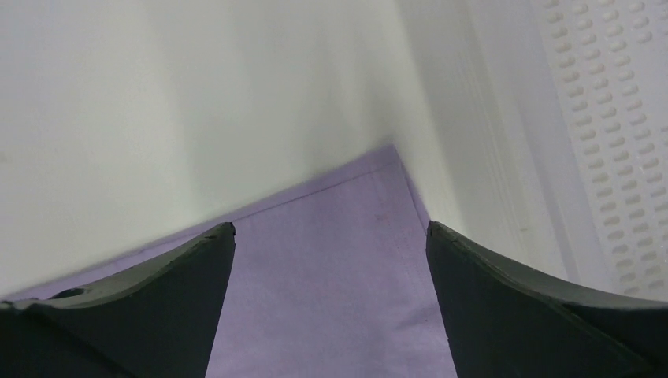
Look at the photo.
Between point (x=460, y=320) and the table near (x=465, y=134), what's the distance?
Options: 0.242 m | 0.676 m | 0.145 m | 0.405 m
0.145 m
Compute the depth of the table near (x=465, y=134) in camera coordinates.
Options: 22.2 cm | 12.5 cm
22.2 cm
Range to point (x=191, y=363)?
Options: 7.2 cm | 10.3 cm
10.3 cm
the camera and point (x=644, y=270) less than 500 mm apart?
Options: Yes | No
Yes
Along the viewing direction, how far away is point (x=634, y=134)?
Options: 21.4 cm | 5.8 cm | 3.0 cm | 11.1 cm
21.4 cm
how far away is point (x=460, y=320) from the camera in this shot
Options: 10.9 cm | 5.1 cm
10.9 cm
